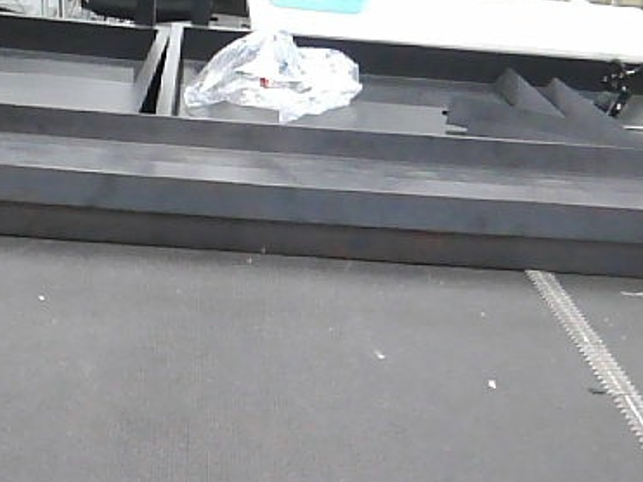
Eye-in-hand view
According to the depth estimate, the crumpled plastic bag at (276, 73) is 1.6 m from the camera.
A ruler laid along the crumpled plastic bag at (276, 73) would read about 0.3 m.
